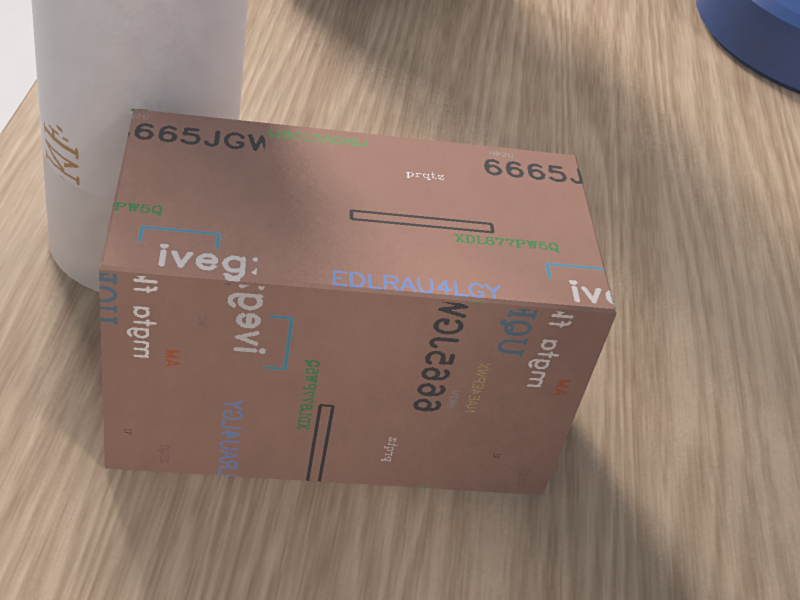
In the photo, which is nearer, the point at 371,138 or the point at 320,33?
the point at 371,138

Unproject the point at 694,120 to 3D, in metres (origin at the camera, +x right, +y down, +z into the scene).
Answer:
(0.128, -0.078, 0.497)

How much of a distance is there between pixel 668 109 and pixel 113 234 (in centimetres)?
30.1

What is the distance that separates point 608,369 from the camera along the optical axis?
0.377 m

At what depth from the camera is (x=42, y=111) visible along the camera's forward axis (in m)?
0.335

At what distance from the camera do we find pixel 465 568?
0.312 m

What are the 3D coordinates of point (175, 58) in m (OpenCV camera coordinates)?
(-0.061, -0.065, 0.308)

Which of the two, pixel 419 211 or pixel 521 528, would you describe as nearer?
pixel 419 211

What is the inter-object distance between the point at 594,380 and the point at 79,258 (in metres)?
0.170

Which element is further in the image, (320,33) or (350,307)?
(320,33)

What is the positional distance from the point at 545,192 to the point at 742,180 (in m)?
0.188

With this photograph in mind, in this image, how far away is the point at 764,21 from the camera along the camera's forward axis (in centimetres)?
51.8

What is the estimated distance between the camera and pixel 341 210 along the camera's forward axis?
0.961 ft

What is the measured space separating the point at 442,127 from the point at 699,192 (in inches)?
4.20

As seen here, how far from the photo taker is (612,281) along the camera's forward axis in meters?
0.410

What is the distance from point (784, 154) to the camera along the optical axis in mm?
489

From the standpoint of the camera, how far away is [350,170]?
1.003 feet
